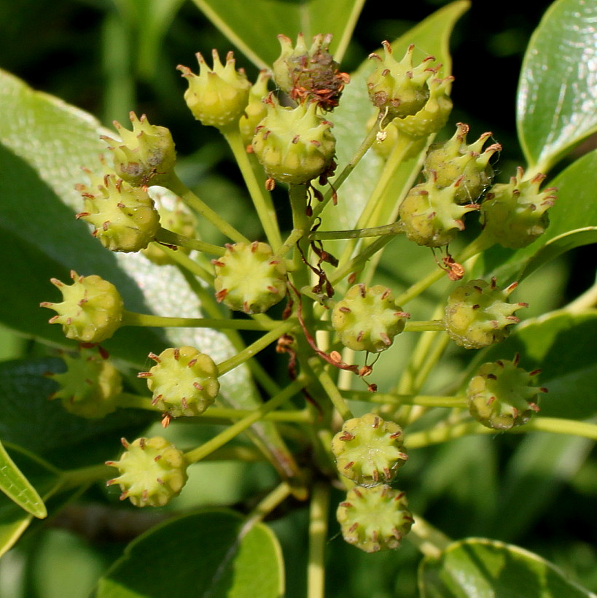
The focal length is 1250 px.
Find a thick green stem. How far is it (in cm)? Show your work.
Location: (213, 411)
Endpoints: (116, 401), (310, 420)
Apparent size = sqrt((310 - 116)**2 + (420 - 401)**2) = 195 px
Physical size ~ 2.4 cm
Depth = focal length * physical size / apparent size = 1250 * 2.4 / 195 = 15.4 cm
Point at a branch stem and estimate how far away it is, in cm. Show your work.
Location: (194, 323)
Endpoints: (123, 319), (276, 326)
Apparent size = sqrt((276 - 123)**2 + (326 - 319)**2) = 153 px
Physical size ~ 1.7 cm
Depth = focal length * physical size / apparent size = 1250 * 1.7 / 153 = 13.9 cm
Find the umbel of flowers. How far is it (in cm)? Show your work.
Location: (300, 276)
Endpoints: (118, 483), (450, 79)
Apparent size = sqrt((450 - 118)**2 + (483 - 79)**2) = 523 px
Physical size ~ 5.8 cm
Depth = focal length * physical size / apparent size = 1250 * 5.8 / 523 = 13.9 cm
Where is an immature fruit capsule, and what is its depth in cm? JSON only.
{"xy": [294, 143], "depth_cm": 12.9}
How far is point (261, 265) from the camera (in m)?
0.134
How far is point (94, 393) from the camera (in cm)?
15.1
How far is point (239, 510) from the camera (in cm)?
17.9
